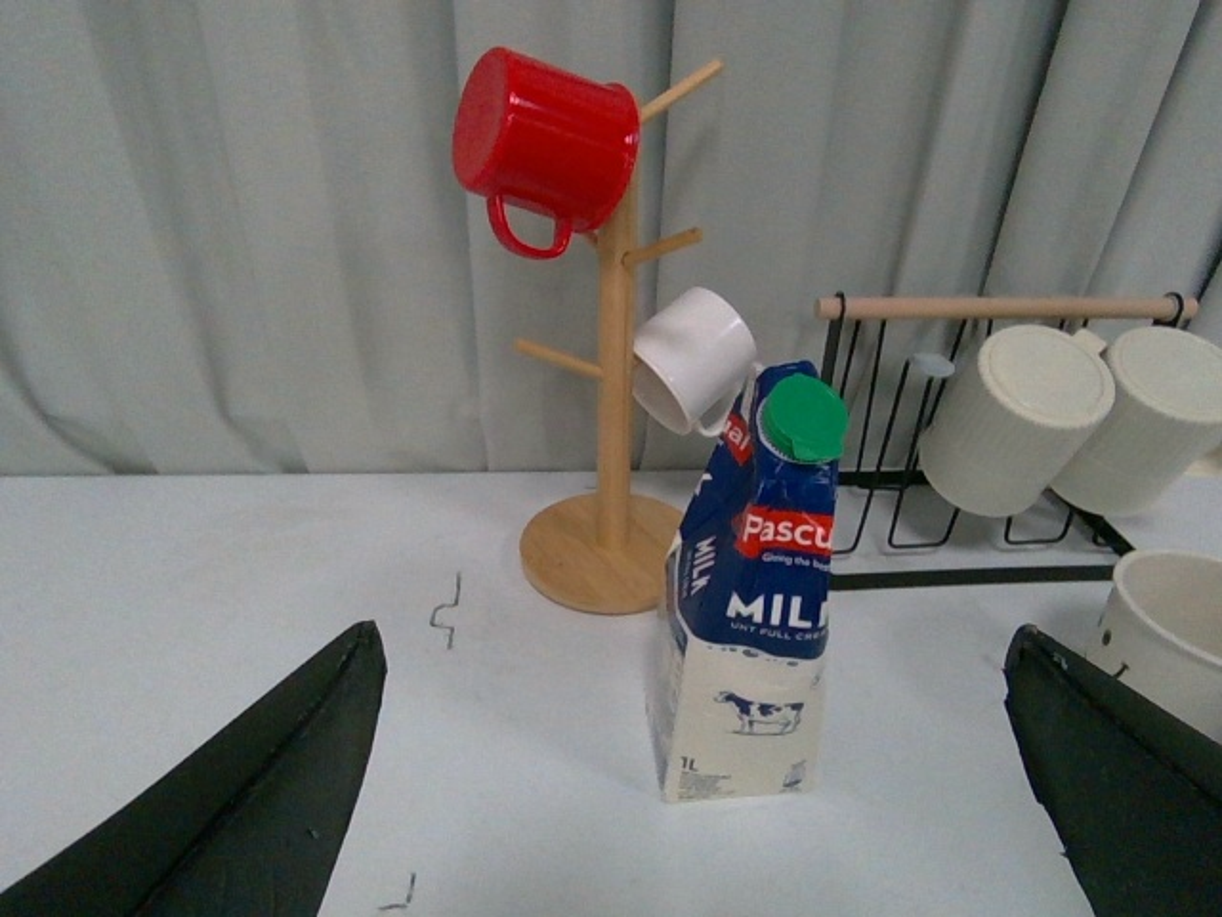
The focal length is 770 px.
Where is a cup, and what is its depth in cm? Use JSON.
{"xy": [545, 134], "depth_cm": 34.1}
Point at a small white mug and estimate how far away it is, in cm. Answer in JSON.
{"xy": [1165, 421], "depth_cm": 42.1}
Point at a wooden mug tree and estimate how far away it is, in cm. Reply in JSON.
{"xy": [596, 549], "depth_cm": 52.1}
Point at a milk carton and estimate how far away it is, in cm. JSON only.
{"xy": [736, 673], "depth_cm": 31.2}
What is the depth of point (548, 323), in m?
0.532
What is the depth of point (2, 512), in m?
0.568
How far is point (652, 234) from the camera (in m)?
0.500
